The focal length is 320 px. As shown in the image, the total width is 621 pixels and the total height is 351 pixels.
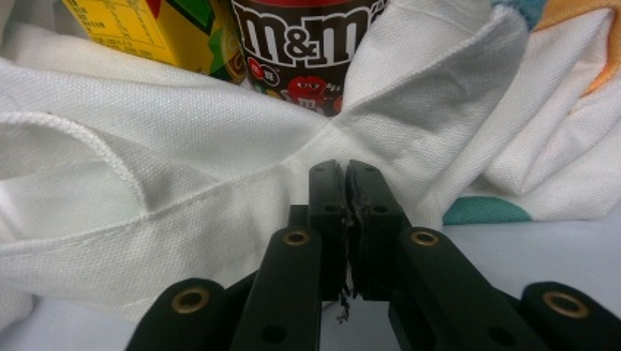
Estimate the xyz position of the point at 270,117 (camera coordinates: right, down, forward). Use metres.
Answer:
(-0.013, -0.018, 0.102)

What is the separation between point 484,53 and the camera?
7.2 centimetres

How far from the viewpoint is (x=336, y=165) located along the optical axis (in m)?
0.095

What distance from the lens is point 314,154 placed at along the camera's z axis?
107 millimetres

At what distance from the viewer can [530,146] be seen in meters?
0.100

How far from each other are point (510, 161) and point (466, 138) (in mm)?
20

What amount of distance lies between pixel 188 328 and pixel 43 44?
0.413 ft

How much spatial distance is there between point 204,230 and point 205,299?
0.048m

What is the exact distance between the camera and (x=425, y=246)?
6.5cm

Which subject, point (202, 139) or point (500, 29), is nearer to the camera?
point (500, 29)

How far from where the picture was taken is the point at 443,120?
0.298 feet

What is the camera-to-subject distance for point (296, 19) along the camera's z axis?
0.321 feet

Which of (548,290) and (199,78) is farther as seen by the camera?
(199,78)

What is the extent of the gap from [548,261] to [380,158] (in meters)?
0.076

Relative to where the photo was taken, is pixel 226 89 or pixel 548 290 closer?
pixel 548 290

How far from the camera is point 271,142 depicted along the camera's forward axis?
108 mm

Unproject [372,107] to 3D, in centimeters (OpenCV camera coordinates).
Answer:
(1.8, -2.0, 9.3)
